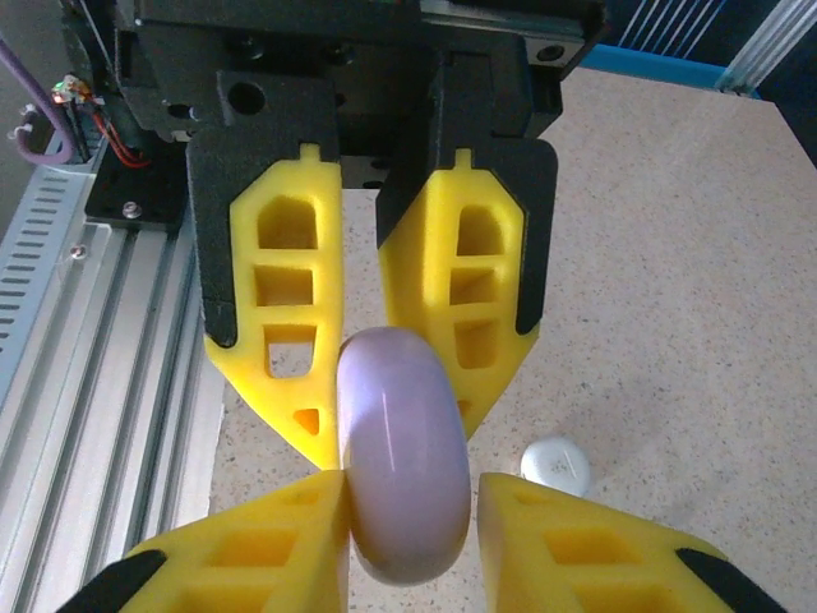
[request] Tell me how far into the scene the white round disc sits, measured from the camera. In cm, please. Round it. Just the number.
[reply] 35
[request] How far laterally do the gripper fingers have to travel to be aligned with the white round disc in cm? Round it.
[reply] 10 to the right
